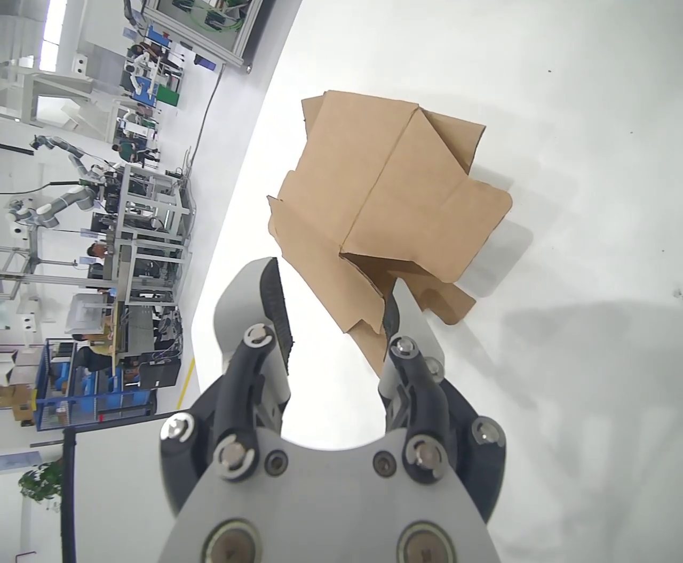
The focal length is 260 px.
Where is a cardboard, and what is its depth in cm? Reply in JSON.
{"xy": [380, 200], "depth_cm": 12.5}
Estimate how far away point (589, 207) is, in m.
0.101
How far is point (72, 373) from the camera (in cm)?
352.5
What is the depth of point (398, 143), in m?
0.118
